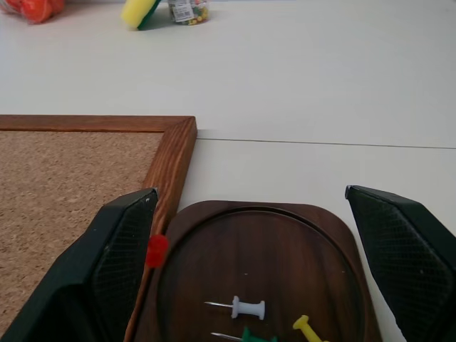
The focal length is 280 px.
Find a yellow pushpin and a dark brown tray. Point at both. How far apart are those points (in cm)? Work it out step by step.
Yellow pushpin: pixel (301, 324), depth ≈ 10.5 cm
Dark brown tray: pixel (287, 256), depth ≈ 12.6 cm
Gap across the image ≈ 1.9 cm
Depth gap = 12.6 - 10.5 = 2.1 cm
Total distance = √(gap across the image² + depth gap²) = √(1.9² + 2.1²) = 2.8 cm
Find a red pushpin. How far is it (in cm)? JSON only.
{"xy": [157, 246], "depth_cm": 12.1}
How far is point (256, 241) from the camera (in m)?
0.132
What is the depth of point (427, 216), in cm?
7.0
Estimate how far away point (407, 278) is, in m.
0.068
